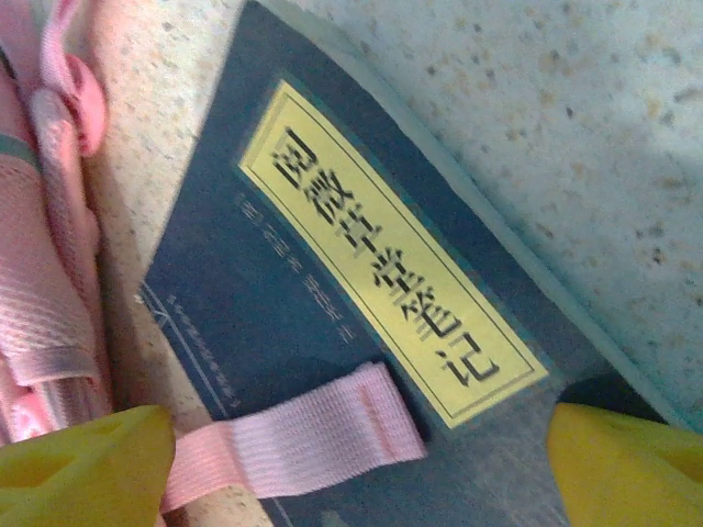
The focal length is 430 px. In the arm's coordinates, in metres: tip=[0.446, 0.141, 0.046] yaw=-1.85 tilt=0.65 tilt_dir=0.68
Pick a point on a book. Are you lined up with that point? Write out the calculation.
Book: pixel (331, 244)
Where the gripper would land, going straight down: (402, 394)
Offset right in the image ≈ -0.019 m
Offset up in the image ≈ 0.038 m
Image right, in the arm's axes = (cos(yaw), sin(yaw)) = (cos(-1.85), sin(-1.85)) = (-0.276, -0.961)
Image up, in the arm's axes = (-sin(yaw), cos(yaw)) = (0.961, -0.276)
Move = offset right × image right + offset up × image up = -0.019 × (-0.276, -0.961) + 0.038 × (0.961, -0.276) = (0.042, 0.008) m
Target = tip + move = (0.446, 0.141) + (0.042, 0.008) = (0.488, 0.149) m
Length of the move = √(0.042² + 0.008²) = 0.043 m
Lined up (within 0.02 m)? 0.043 ≥ 0.02, so no
